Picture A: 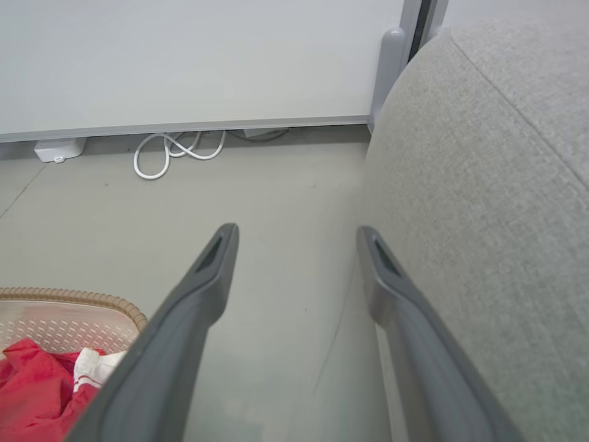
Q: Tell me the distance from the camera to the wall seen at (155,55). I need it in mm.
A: It's about 512 mm away.
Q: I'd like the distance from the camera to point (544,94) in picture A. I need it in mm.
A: I'd say 142 mm.
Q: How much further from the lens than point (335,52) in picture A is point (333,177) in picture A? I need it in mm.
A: Close to 99 mm.
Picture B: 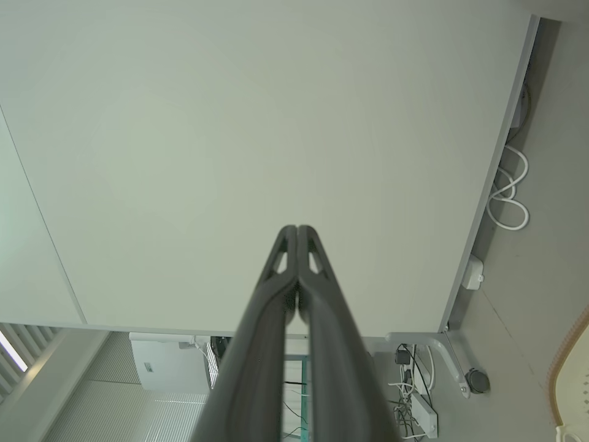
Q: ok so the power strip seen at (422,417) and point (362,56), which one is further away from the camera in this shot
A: The power strip seen at (422,417) lies farther out.
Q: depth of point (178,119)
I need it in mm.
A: Approximately 669 mm.
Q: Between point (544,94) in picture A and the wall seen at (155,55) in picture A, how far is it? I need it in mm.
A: Looks like 565 mm.
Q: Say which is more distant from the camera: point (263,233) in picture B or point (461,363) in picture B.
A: Point (461,363) in picture B is further.
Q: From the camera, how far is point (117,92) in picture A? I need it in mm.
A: The camera is 560 mm from point (117,92) in picture A.
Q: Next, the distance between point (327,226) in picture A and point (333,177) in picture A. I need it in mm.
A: 130 mm
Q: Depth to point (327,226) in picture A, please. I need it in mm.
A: That's 534 mm.
